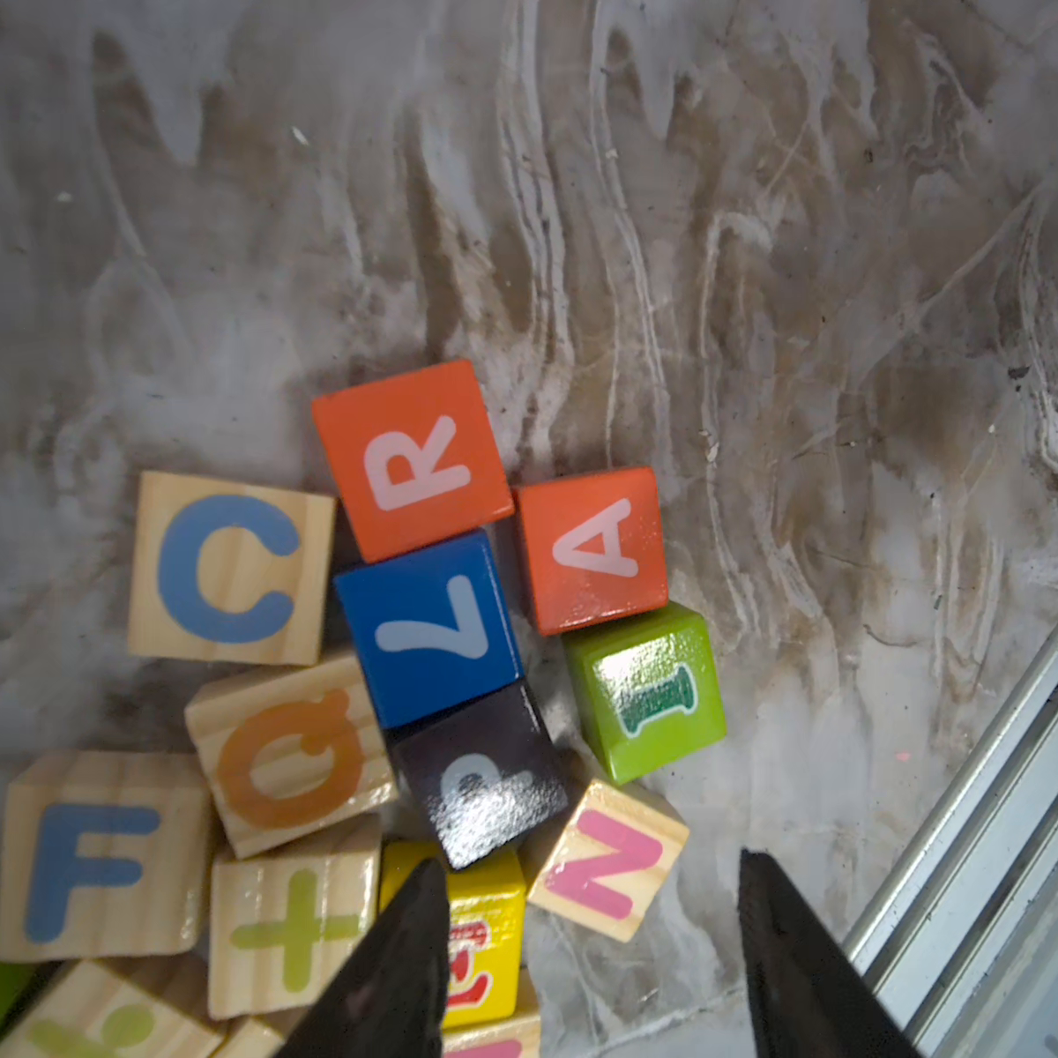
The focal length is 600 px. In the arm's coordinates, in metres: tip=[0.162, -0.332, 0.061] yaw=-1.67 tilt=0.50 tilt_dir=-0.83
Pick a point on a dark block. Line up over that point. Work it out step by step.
Dark block: at (480, 769)
Where the gripper would land: (545, 781)
Error right in the image: about -0.014 m
Error up in the image: about 0.005 m
Image right, in the arm's axes = (cos(yaw), sin(yaw)) = (cos(-1.67), sin(-1.67)) = (-0.099, -0.995)
Image up, in the arm's axes = (-sin(yaw), cos(yaw)) = (0.995, -0.099)
Move = error right * image right + error up * image up = -0.014 * (-0.099, -0.995) + 0.005 * (0.995, -0.099) = (0.006, 0.013) m
Target = tip + move = (0.162, -0.332) + (0.006, 0.013) = (0.168, -0.319) m
Length of the move = sqrt(0.006^2 + 0.013^2) = 0.014 m
Lined up to begin with (within 0.02 m)? 0.014 < 0.02, so yes
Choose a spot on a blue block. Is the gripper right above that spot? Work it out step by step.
Blue block: at (427, 604)
Where the gripper would land: (545, 781)
Error right in the image: about -0.023 m
Error up in the image: about 0.038 m
Image right, in the arm's axes = (cos(yaw), sin(yaw)) = (cos(-1.67), sin(-1.67)) = (-0.099, -0.995)
Image up, in the arm's axes = (-sin(yaw), cos(yaw)) = (0.995, -0.099)
Move = error right * image right + error up * image up = -0.023 * (-0.099, -0.995) + 0.038 * (0.995, -0.099) = (0.040, 0.019) m
Target = tip + move = (0.162, -0.332) + (0.040, 0.019) = (0.202, -0.313) m
Length of the move = sqrt(0.040^2 + 0.019^2) = 0.044 m
Lined up (within 0.02 m)? 0.044 >= 0.02, so no
